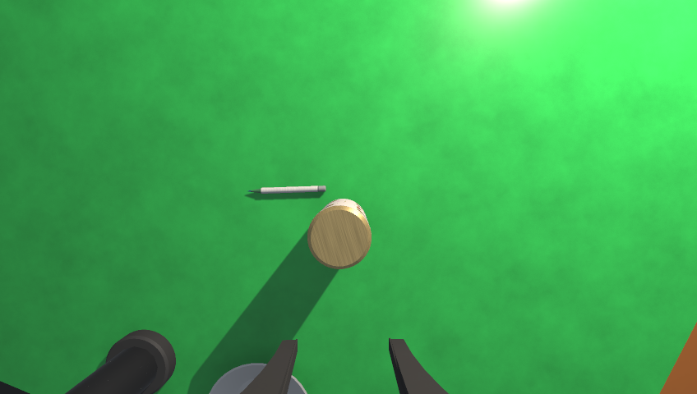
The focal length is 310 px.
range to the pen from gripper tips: 30.5 centimetres
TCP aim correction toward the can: 0.3 centimetres to the left / 1.0 centimetres up
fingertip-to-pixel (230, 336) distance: 37.5 centimetres
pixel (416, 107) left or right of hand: right
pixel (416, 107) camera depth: 42.1 centimetres
